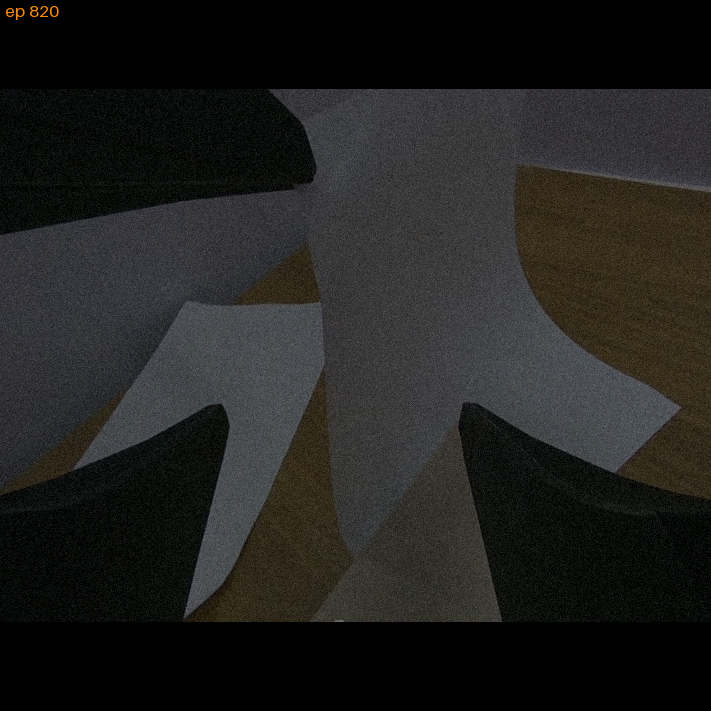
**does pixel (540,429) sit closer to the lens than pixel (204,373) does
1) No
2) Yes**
2

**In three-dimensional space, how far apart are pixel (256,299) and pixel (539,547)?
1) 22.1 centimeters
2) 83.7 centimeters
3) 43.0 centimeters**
3

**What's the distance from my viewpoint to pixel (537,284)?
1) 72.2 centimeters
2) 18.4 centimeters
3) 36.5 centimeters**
3

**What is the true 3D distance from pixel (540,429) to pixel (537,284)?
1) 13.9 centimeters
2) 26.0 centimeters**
1

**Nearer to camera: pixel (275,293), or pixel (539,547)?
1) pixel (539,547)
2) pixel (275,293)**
1

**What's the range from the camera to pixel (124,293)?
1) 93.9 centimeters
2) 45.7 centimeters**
2

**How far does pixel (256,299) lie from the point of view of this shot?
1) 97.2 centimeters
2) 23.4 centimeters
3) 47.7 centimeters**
3

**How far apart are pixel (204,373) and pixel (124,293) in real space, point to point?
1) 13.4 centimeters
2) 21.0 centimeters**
1

